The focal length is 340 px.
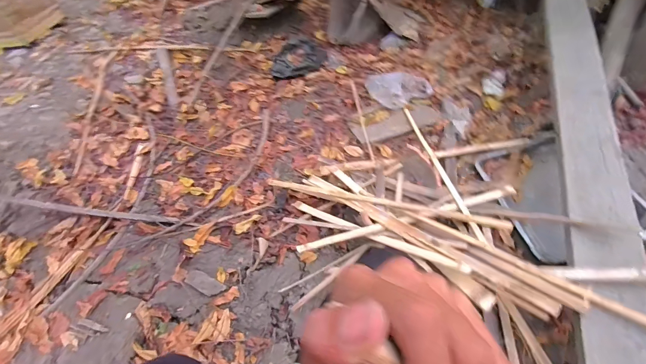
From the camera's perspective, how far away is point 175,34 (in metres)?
1.666

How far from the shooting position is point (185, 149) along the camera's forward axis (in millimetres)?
1298

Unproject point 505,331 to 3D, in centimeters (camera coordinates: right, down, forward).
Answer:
(41.1, 33.6, 76.0)

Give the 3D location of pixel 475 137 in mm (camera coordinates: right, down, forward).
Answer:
(537, -155, 1190)

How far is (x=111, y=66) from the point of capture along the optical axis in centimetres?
153.9

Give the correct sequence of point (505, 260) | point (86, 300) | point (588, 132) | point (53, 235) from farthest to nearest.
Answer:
1. point (53, 235)
2. point (86, 300)
3. point (588, 132)
4. point (505, 260)

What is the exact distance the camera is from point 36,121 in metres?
1.356

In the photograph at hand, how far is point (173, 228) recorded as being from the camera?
108.8cm

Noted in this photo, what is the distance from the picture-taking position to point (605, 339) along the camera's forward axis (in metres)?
0.564

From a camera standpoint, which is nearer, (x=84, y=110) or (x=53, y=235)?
(x=53, y=235)

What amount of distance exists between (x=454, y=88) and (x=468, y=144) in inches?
12.45

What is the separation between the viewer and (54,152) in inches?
53.33

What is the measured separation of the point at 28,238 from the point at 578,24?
74.75 inches

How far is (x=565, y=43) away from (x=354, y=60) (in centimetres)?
85.7

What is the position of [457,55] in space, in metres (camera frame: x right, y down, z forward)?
(0.611, -0.571, 1.530)

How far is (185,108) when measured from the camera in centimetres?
143.2

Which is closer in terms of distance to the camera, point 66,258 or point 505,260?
point 505,260

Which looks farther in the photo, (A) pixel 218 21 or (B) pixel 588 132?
(A) pixel 218 21

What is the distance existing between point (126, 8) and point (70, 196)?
1.269 metres

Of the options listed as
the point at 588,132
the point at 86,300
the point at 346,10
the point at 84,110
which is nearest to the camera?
the point at 588,132

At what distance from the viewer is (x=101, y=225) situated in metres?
1.118

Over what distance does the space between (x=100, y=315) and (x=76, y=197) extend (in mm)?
462

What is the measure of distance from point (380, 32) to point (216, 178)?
1091 millimetres
